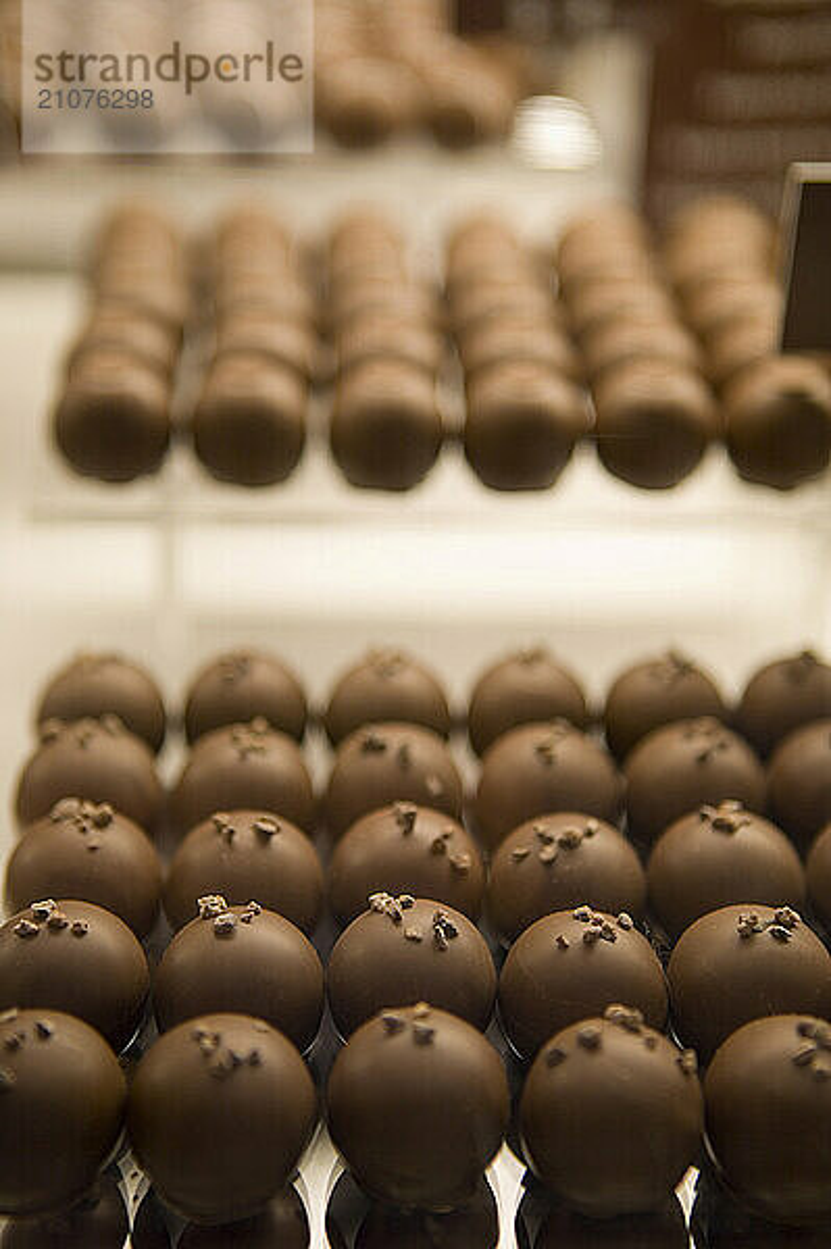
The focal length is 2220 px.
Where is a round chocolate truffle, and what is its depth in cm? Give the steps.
Location: (609, 1112)
Opposite edges: (611, 1216), (613, 1006)
Size in the image = √((613 − 611)² + (1216 − 1006)²) = 210 px
Actual size ≈ 2.9 cm
Distance from the camera = focal length × actual size ÷ size in the image = 2220 × 2.9 ÷ 210 = 30.7 cm
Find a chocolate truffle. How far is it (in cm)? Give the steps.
Location: (419, 1108)
Opposite edges: (411, 1006), (425, 1208)
Size in the image = √((425 − 411)² + (1208 − 1006)²) = 202 px
Actual size ≈ 2.8 cm
Distance from the camera = focal length × actual size ÷ size in the image = 2220 × 2.8 ÷ 202 = 30.8 cm
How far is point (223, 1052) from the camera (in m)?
0.305
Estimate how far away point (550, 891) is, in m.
0.351
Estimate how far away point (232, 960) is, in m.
0.327
